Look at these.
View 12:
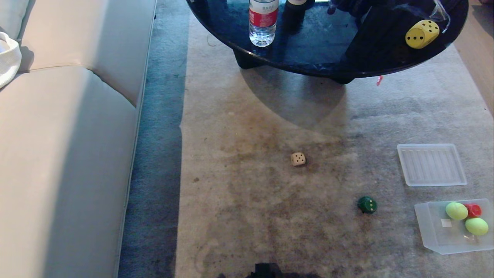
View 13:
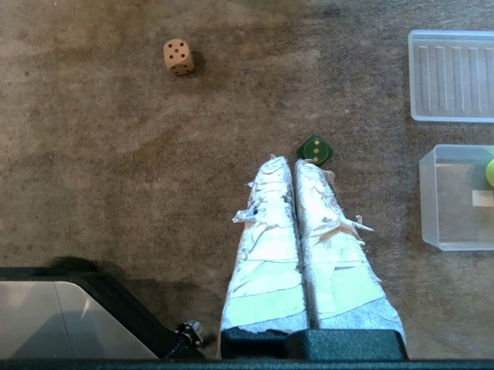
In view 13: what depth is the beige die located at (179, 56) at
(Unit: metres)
Roughly 0.628 meters.
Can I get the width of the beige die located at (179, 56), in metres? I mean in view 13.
Roughly 0.054 meters.
